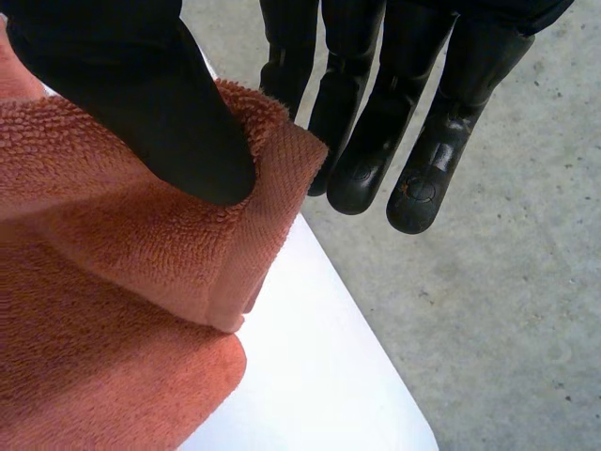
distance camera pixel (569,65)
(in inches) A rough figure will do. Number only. 19
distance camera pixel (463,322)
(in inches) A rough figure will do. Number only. 23
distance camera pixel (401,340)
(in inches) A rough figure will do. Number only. 24
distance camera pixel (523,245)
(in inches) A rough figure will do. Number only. 21
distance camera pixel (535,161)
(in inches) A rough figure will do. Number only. 20
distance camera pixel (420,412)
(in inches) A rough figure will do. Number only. 24
